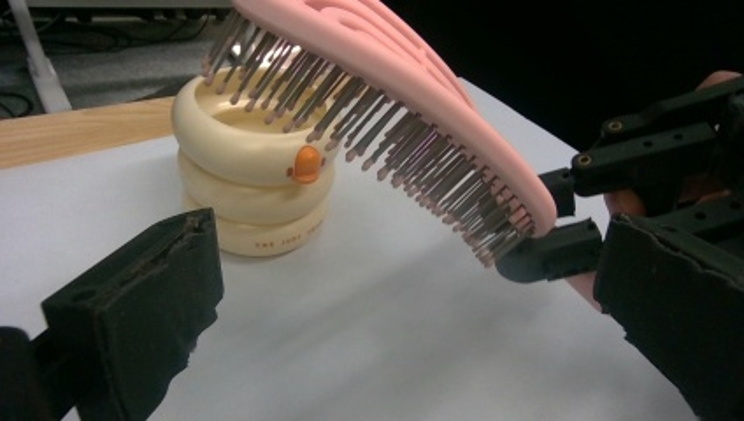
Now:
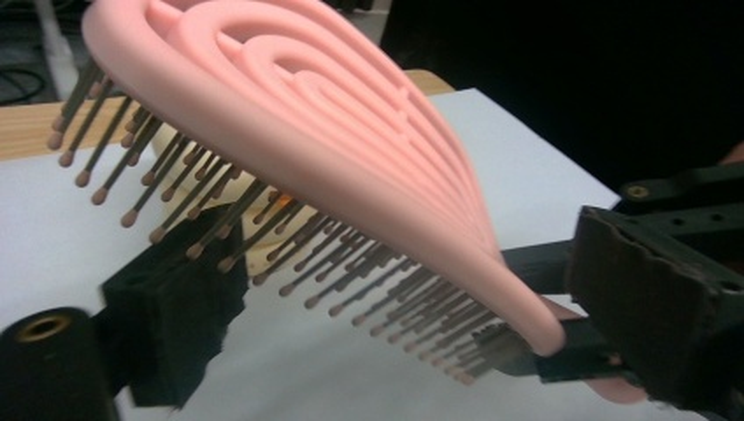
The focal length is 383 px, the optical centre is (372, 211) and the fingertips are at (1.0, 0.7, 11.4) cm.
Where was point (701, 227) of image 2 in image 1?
[666, 145]
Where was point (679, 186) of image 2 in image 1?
[648, 117]
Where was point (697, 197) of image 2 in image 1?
[662, 124]
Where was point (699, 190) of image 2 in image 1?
[663, 118]
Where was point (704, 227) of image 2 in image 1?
[669, 144]
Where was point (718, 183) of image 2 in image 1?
[678, 110]
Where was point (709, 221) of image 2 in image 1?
[673, 140]
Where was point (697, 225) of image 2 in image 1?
[663, 144]
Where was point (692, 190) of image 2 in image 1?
[657, 119]
